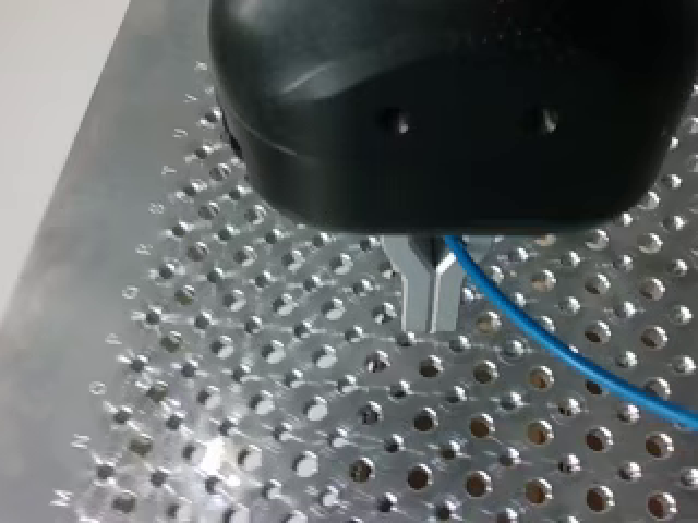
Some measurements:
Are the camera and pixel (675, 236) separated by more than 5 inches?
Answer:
yes
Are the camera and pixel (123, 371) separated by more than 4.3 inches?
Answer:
yes
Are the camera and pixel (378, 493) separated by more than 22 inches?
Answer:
no
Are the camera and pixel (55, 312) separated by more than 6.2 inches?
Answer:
yes
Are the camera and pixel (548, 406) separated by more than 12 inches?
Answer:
no
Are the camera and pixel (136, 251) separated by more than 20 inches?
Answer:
no
